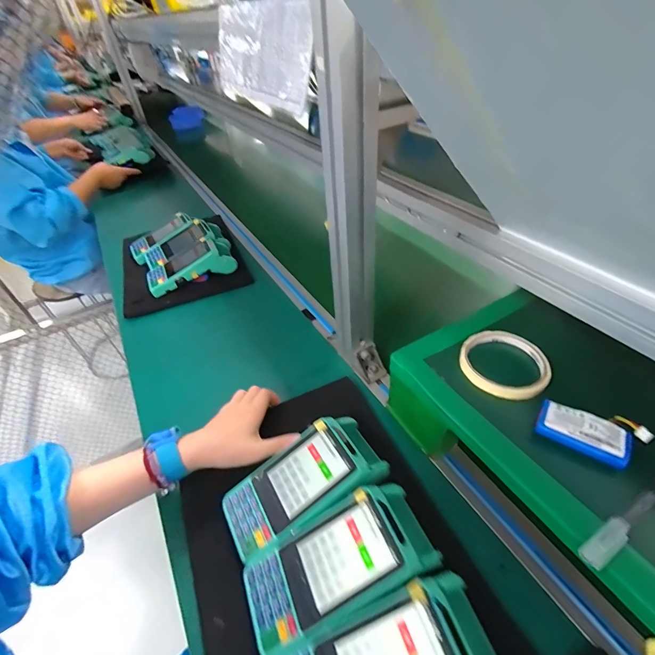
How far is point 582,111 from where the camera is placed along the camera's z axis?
0.34m

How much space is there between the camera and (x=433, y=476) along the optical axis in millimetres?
418

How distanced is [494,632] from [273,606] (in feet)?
0.69

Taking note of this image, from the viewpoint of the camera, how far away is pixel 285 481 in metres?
0.36

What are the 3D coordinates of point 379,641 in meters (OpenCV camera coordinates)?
(0.040, 0.240, 0.265)

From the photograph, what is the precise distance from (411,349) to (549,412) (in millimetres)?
145

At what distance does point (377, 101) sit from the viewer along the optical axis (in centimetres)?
30.3

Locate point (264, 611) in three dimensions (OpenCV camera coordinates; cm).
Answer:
(-5.4, 24.6, 30.0)

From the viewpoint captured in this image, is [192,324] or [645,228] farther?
[192,324]

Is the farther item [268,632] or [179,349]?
[179,349]

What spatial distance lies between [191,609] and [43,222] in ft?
3.53

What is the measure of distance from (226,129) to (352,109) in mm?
1853

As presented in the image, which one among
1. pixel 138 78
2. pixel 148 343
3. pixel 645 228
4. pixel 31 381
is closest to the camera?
pixel 645 228

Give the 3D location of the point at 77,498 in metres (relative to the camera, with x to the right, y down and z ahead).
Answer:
(-0.235, 0.160, 0.325)

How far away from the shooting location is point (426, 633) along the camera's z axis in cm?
25.7

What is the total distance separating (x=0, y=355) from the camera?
763 millimetres

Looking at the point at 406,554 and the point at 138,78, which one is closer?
the point at 406,554

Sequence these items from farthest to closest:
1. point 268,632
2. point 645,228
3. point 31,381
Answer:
1. point 31,381
2. point 645,228
3. point 268,632

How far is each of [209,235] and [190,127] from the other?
4.110 ft

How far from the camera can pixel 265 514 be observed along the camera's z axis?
1.151ft

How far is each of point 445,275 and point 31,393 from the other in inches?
40.02

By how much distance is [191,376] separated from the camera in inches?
24.87

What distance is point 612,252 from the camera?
0.38m
